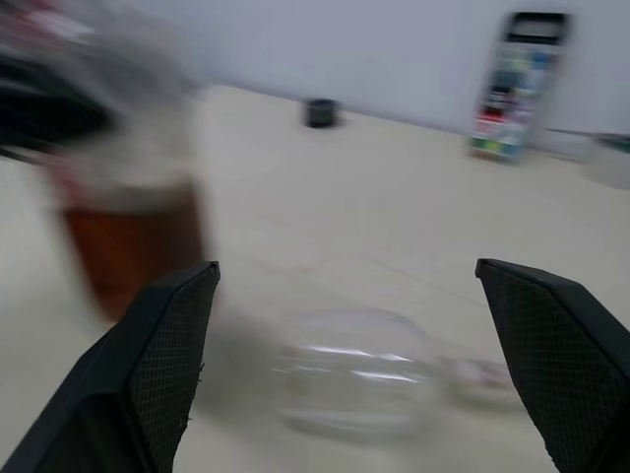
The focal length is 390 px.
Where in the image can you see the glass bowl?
(359, 379)

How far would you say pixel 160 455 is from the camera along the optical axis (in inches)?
2.57

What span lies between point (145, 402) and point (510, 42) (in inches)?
24.82

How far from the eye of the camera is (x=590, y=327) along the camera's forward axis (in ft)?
0.214

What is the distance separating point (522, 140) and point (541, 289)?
540 millimetres

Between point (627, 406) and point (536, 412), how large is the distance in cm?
2.2

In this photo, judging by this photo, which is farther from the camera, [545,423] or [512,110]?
[512,110]

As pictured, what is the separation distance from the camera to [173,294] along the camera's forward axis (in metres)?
0.074

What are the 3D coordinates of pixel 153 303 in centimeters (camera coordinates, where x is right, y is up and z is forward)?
(-3.0, -1.2, 7.2)

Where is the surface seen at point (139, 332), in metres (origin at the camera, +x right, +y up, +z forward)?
(-0.029, -0.016, 0.065)

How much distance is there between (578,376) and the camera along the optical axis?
2.57 inches

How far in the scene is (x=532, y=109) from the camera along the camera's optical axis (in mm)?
524

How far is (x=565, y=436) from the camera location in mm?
68

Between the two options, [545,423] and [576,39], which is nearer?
[545,423]

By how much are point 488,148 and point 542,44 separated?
14.8 centimetres

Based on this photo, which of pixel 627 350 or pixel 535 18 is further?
pixel 535 18

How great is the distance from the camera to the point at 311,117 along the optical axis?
0.663 meters

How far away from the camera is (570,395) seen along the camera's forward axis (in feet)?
0.220
